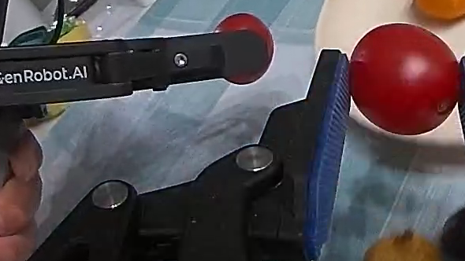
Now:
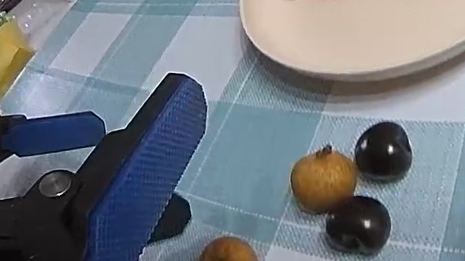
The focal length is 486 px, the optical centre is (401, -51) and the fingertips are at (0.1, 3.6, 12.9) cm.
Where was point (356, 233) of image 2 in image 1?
out of view
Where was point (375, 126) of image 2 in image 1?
[463, 211]
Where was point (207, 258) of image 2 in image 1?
out of view
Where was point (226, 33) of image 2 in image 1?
[301, 66]
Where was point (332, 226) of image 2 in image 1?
out of view
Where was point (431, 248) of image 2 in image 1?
out of view
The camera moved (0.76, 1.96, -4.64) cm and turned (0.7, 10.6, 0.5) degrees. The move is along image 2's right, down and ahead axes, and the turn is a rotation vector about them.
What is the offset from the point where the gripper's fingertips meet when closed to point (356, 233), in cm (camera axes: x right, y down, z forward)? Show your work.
Same point in image 1: out of view, so can't triangulate
Depth by eye: about 17.1 cm
Right of the camera: about -1.9 cm
Down from the camera: about 11.5 cm
Offset = (right, down, depth) - fingertips = (-1.9, 11.5, 17.1) - (0.1, 3.6, 12.9) = (-2.0, 7.9, 4.2) cm
Would the fingertips close on that exact spot? no
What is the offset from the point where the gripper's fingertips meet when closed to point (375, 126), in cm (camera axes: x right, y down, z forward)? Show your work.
Same point in image 1: (463, 211)
Lens distortion: too large to triangulate
Depth by eye: about 20.9 cm
Right of the camera: about -1.2 cm
Down from the camera: about 8.0 cm
Offset = (right, down, depth) - fingertips = (-1.2, 8.0, 20.9) - (0.1, 3.6, 12.9) = (-1.3, 4.4, 8.0) cm
Would the fingertips close on that exact spot? no
